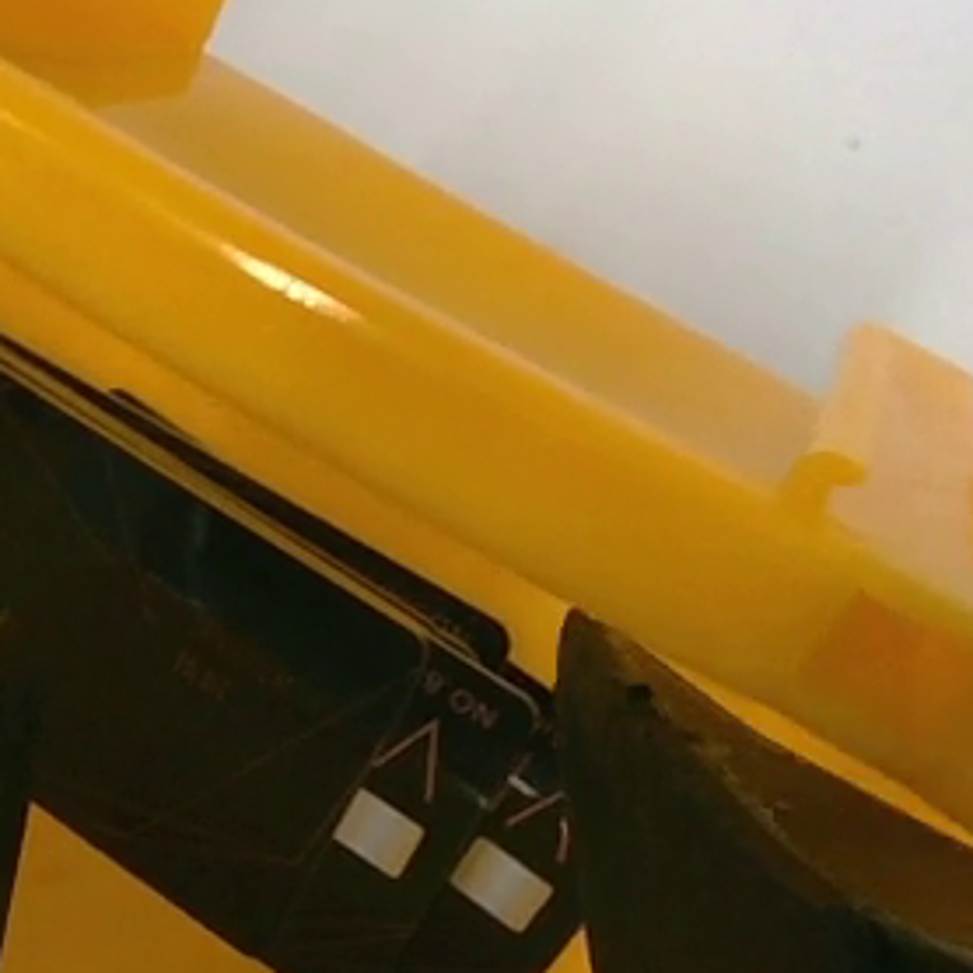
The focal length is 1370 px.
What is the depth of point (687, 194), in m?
0.242
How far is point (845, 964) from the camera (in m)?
0.072
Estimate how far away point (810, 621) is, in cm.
8.9
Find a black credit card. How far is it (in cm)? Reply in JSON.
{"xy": [498, 922], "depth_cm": 16.4}
